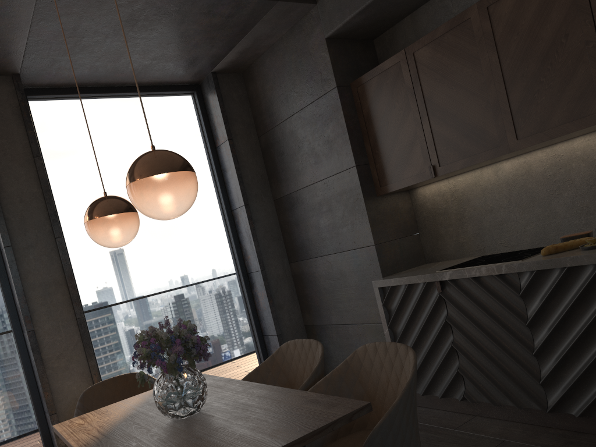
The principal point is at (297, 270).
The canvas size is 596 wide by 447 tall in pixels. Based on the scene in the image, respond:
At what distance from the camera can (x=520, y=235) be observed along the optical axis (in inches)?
133

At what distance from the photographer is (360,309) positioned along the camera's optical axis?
4110 millimetres

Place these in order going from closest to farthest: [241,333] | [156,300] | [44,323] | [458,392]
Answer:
[458,392] → [44,323] → [156,300] → [241,333]

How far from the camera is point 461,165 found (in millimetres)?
3217

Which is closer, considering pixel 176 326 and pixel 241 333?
pixel 176 326

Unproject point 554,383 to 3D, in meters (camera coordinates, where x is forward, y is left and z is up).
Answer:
(2.80, -1.40, -0.61)

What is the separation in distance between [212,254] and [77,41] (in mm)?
1986

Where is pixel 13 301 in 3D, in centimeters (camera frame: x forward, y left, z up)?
(374, 207, -22)

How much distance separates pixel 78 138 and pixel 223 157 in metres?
1.22

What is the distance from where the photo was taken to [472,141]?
312cm

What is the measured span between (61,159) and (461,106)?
3011mm

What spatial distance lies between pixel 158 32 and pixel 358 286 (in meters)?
2.35

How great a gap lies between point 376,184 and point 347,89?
73 cm

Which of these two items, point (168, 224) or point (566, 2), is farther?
point (168, 224)

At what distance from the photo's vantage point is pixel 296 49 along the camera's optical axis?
404 cm

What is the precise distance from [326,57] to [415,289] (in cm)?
182

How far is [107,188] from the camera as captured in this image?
13.9 feet

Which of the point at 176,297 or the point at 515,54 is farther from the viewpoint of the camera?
the point at 176,297

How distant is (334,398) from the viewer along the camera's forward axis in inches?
70.9

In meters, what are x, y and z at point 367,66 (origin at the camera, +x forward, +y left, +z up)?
(3.96, -0.54, 1.58)

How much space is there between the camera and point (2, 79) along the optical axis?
11.9ft

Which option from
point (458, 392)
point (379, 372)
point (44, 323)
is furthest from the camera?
point (44, 323)

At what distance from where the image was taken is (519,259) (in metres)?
2.87
